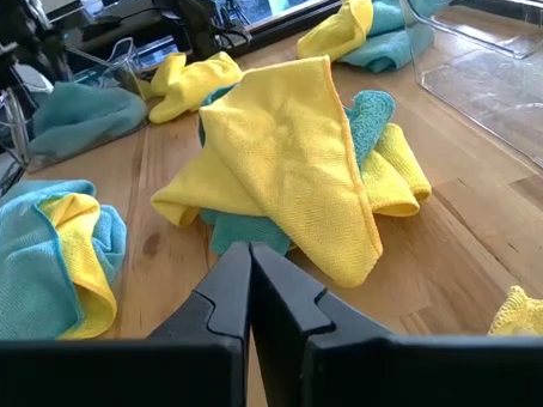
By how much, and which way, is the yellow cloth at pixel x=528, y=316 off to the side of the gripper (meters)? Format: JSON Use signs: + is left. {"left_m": -0.141}
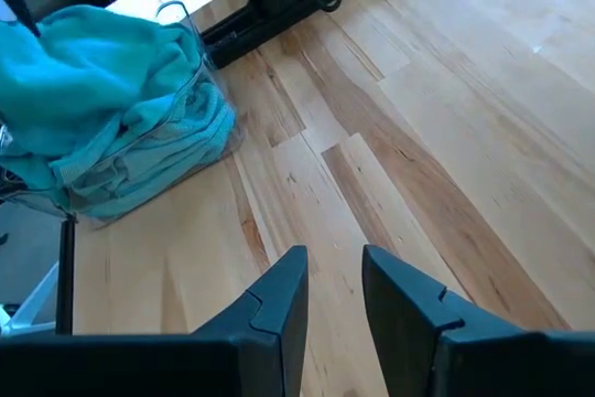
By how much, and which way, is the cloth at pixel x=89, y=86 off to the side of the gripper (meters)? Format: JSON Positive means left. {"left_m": 0.205}
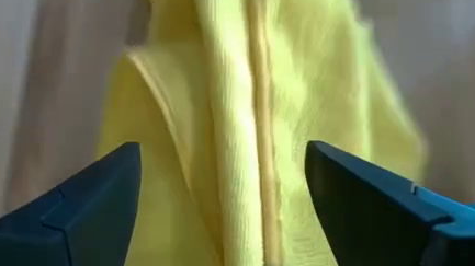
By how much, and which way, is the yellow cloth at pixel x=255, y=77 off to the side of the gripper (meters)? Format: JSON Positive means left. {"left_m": -0.013}
